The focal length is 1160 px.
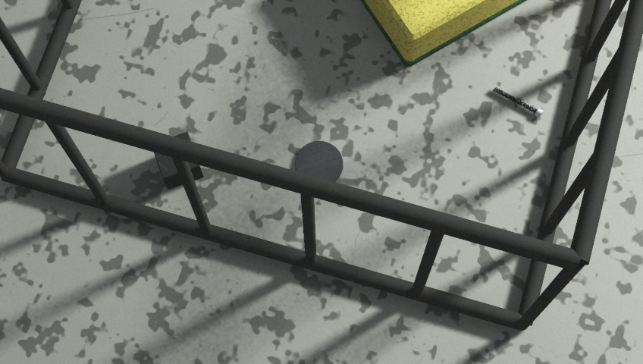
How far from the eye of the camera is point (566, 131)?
0.575m

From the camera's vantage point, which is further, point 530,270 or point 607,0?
point 607,0

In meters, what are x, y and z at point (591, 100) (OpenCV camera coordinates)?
(0.120, -0.036, 0.515)

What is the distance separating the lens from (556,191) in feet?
1.851

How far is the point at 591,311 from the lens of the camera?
55.6 centimetres

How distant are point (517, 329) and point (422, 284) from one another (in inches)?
2.21

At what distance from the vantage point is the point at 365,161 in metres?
0.579

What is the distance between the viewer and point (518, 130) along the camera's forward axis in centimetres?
58.3

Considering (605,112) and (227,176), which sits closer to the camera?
(605,112)

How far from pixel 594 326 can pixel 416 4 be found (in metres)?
0.176

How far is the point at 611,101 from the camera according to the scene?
0.445 metres

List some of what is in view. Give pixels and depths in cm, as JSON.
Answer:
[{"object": "coin", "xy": [320, 161], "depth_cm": 57.7}]

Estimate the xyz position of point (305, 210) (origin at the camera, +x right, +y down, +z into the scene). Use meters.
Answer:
(-0.007, 0.011, 0.465)

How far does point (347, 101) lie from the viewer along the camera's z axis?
0.588 meters

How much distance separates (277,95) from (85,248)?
0.122 metres

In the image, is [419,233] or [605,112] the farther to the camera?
[419,233]

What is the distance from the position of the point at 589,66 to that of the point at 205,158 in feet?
0.769

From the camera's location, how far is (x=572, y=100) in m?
0.580
